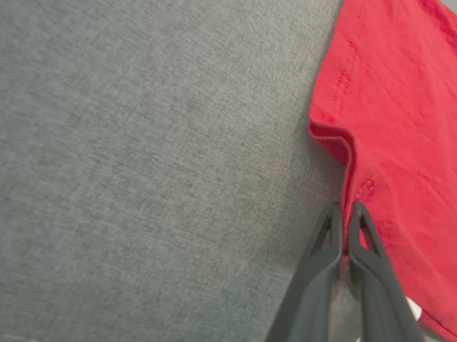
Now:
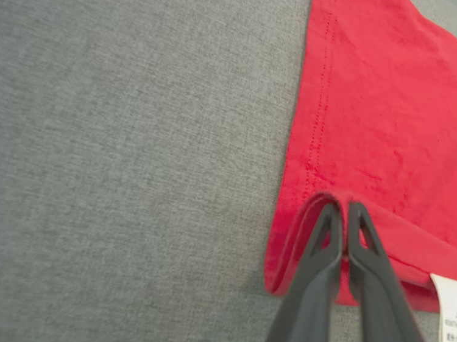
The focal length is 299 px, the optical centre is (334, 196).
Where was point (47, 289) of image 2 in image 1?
[39, 60]
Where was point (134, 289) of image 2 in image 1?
[130, 94]
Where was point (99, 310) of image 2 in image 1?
[87, 100]
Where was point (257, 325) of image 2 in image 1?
[249, 178]
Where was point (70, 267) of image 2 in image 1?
[70, 48]
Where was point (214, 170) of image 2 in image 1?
[232, 24]
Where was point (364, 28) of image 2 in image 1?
out of view
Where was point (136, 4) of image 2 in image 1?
out of view
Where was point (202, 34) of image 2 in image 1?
out of view
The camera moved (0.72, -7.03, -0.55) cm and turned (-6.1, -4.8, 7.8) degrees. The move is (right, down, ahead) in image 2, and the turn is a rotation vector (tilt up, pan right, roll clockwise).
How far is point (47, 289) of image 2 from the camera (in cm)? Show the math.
In image 1: (39, 60)
Lens distortion: too large to triangulate
Depth ~ 9.5 cm
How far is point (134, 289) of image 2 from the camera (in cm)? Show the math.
In image 1: (130, 94)
Lens distortion: too large to triangulate
Depth ~ 10.7 cm
